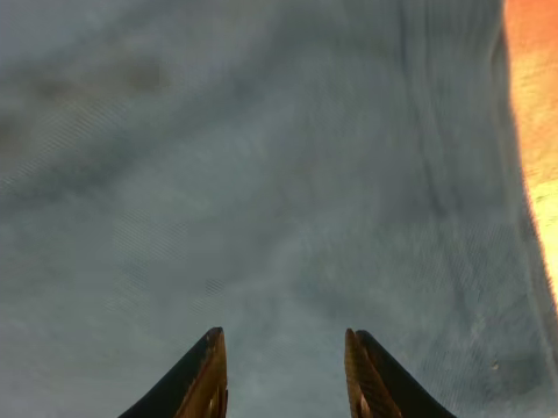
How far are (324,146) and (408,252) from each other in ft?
0.158

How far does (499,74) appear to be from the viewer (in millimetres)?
115

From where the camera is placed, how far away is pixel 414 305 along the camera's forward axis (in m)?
0.137

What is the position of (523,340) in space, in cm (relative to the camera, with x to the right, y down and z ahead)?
(9.5, 5.1, 14.1)

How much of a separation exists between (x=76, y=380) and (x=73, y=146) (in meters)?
0.089

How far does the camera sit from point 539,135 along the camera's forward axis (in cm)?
12.0

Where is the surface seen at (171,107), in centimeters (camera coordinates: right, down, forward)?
(-3.3, -3.2, 11.9)

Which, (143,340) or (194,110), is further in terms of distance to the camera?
(143,340)

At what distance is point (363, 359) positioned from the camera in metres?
0.077

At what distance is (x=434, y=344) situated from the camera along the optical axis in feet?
0.463

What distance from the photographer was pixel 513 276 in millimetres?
134

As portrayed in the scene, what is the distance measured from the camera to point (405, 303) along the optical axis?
137mm

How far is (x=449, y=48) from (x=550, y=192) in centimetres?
6.1

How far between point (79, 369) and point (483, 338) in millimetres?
154

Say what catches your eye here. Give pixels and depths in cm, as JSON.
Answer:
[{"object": "cloth", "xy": [217, 174], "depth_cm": 12.4}]

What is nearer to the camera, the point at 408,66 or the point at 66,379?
the point at 408,66

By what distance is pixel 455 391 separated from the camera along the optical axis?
0.483ft
